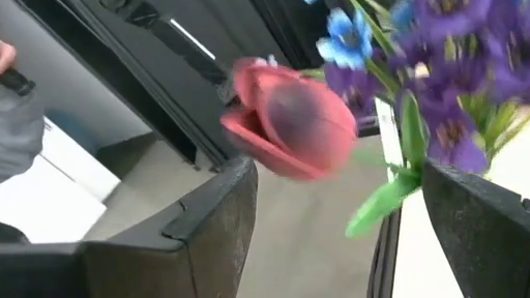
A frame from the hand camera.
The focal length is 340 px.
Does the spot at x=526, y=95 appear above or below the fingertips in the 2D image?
The spot at x=526, y=95 appears above the fingertips in the 2D image.
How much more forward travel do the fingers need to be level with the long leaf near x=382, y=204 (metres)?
Something like 0.054 m.
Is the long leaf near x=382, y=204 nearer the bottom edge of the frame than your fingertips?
Yes.
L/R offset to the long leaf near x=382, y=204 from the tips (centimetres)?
2.6 cm right, approximately.
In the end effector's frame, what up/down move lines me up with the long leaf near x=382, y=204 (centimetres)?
The gripper should go 5.3 cm down.
